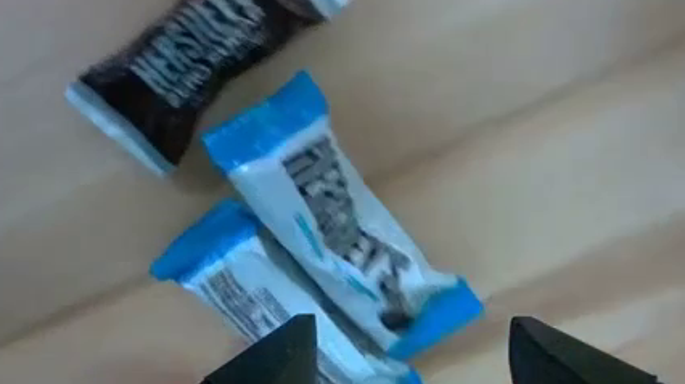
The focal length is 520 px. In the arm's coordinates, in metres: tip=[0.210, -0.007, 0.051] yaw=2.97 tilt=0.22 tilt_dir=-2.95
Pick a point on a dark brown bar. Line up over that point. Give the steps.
Dark brown bar: pixel (195, 53)
Going straight down, the gripper lands at: (373, 276)
Error right in the image ≈ -0.044 m
Error up in the image ≈ 0.059 m
Image right, in the arm's axes = (cos(yaw), sin(yaw)) = (cos(2.97), sin(2.97)) = (-0.985, 0.171)
Image up, in the arm's axes = (-sin(yaw), cos(yaw)) = (-0.171, -0.985)
Move = error right × image right + error up × image up = -0.044 × (-0.985, 0.171) + 0.059 × (-0.171, -0.985) = (0.033, -0.066) m
Goal = tip + move = (0.210, -0.007) + (0.033, -0.066) = (0.243, -0.073) m
Length of the move = √(0.033² + (-0.066)²) = 0.074 m
Lined up to begin with (within 0.02 m)? 0.074 ≥ 0.02, so no
